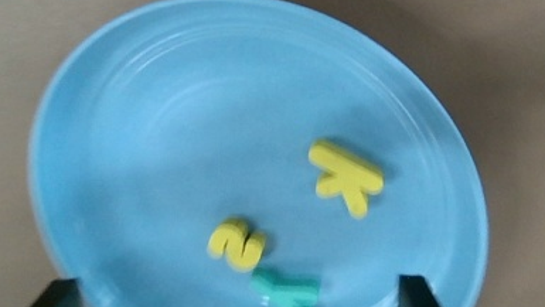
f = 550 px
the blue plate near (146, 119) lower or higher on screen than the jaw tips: higher
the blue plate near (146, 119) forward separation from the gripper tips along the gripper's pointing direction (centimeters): 8.4
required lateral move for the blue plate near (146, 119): left
